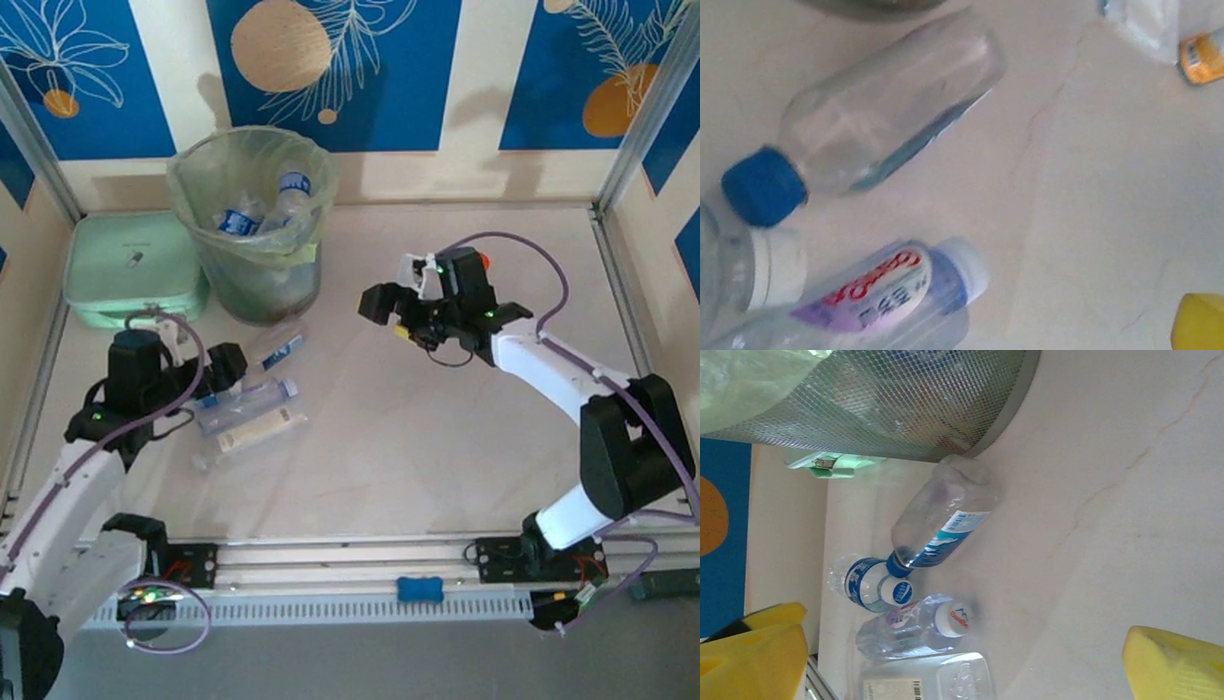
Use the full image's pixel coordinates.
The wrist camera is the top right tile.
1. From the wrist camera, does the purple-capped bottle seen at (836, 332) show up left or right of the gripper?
left
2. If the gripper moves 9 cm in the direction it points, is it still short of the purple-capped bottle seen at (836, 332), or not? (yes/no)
no
